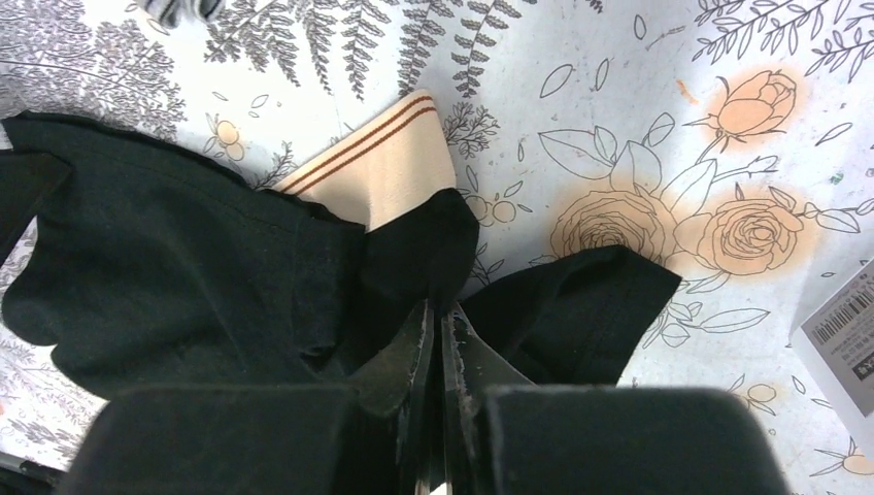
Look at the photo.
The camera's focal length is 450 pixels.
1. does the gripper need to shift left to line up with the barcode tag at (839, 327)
No.
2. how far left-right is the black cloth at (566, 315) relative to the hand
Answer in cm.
4.5 cm right.
